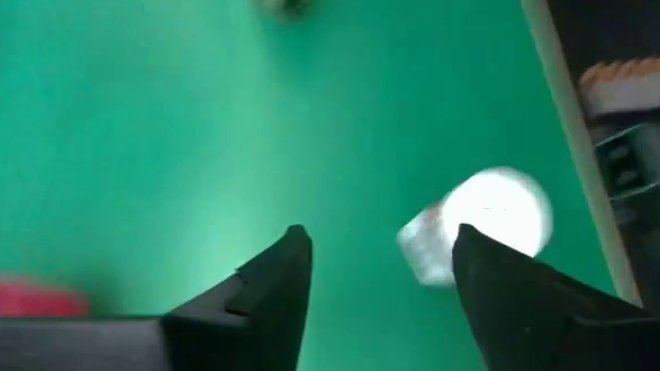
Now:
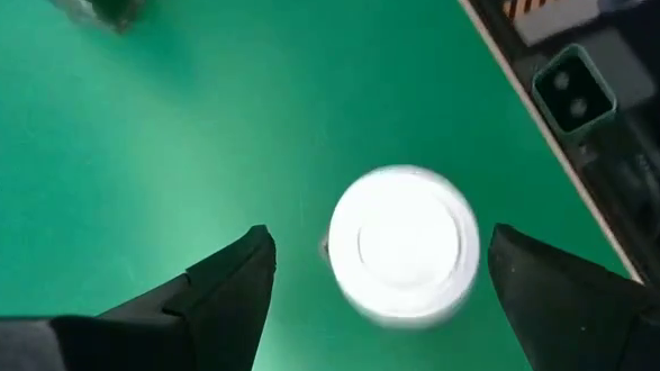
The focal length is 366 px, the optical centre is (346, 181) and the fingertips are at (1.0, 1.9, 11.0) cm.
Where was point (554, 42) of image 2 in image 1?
[622, 118]
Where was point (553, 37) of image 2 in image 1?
[618, 114]
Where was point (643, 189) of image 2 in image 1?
out of view
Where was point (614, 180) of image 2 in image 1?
[645, 243]
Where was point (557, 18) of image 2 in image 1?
[624, 98]
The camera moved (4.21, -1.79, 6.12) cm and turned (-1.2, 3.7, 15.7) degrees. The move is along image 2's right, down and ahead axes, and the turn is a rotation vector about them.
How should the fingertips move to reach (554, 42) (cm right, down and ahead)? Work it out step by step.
Match in image 1: (622, 118)
Lens distortion: small
Corrected for the turn = (622, 118) rotated by (1.2, -3.7, -15.7) degrees = (561, 46)
Disparity in x = 561 − 554 = 7 px, too small to triangulate
Depth by eye ≈ 23.8 cm
Right of the camera ≈ 13.7 cm
Down from the camera ≈ -9.2 cm
From the fingertips = (right, down, depth) − fingertips = (13.7, -9.2, 23.8) − (1.0, 1.9, 11.0) = (12.7, -11.1, 12.8) cm
Would closing now pinch that exact spot? no
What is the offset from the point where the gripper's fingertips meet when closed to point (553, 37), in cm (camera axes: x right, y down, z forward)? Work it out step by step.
Match in image 1: (618, 114)
Lens distortion: small
Corrected for the turn = (618, 114) rotated by (1.2, -3.7, -15.7) degrees = (557, 44)
Disparity in y = 44 − 37 = 7 px, too small to triangulate
Depth by eye ≈ 23.9 cm
Right of the camera ≈ 13.7 cm
Down from the camera ≈ -9.5 cm
From the fingertips = (right, down, depth) − fingertips = (13.7, -9.5, 23.9) − (1.0, 1.9, 11.0) = (12.7, -11.4, 12.9) cm
Would closing now pinch that exact spot? no
